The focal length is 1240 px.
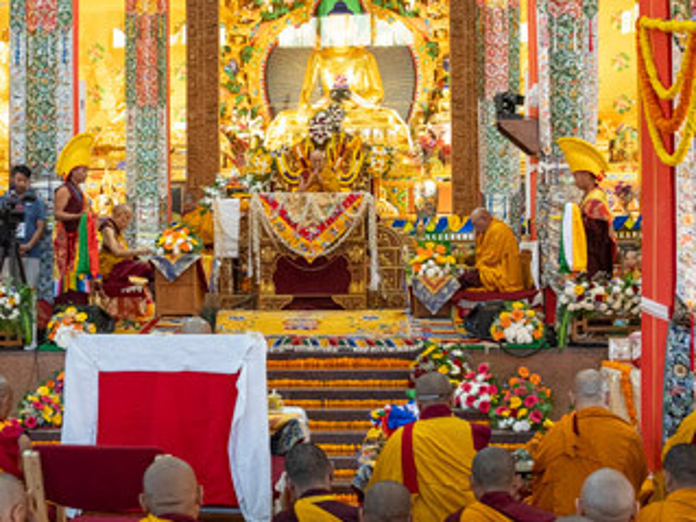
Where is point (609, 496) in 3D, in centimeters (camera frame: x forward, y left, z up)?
(404, -85, -76)

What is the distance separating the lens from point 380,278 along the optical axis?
1542 centimetres

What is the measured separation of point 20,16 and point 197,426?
9.49 meters

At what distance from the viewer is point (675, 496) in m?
4.79

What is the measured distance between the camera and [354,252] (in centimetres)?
1515

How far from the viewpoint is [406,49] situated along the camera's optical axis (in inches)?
928

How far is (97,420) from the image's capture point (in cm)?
628

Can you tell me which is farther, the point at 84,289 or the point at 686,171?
the point at 84,289

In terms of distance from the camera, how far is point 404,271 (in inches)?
608

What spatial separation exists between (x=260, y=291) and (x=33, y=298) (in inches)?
166

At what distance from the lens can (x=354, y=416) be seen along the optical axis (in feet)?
33.9

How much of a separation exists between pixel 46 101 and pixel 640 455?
32.2 feet

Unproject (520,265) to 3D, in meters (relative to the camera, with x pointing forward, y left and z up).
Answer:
(12.86, -1.77, -0.05)

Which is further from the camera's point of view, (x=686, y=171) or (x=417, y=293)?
(x=417, y=293)

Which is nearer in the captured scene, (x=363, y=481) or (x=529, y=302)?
(x=363, y=481)

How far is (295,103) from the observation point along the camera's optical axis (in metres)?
23.5

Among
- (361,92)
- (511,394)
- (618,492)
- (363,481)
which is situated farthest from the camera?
(361,92)

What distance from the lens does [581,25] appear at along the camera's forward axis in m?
14.5

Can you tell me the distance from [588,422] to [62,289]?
7.54m

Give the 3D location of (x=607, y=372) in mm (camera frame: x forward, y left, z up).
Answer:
(9313, -1931, -830)

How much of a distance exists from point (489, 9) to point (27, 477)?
1483 cm

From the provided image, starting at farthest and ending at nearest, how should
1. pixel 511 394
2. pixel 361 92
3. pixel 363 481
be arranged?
1. pixel 361 92
2. pixel 511 394
3. pixel 363 481

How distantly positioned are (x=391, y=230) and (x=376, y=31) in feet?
29.9
